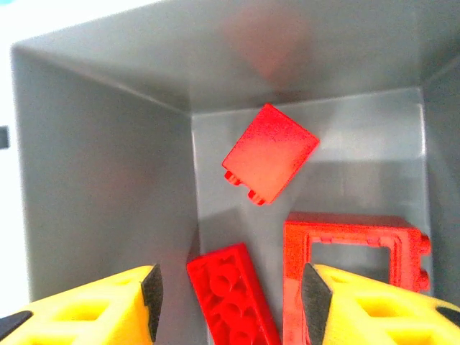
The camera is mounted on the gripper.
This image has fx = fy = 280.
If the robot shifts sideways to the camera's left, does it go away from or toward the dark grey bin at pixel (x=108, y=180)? Toward
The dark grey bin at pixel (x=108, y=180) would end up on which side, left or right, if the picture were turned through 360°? Left
